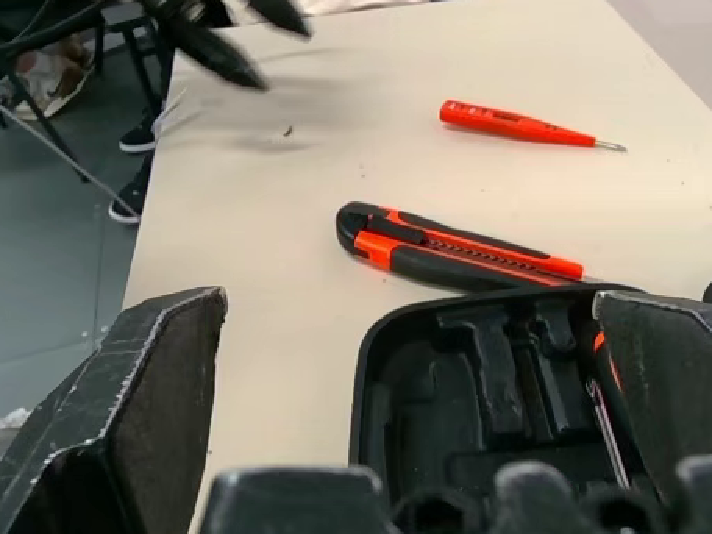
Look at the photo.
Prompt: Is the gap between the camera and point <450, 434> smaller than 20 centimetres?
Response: No

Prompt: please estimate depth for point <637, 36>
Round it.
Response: 50 centimetres

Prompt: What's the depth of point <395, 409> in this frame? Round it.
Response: 26 centimetres

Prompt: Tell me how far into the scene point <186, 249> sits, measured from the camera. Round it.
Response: 37 centimetres

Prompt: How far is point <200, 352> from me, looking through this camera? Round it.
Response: 9 centimetres

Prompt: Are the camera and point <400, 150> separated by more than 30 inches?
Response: No

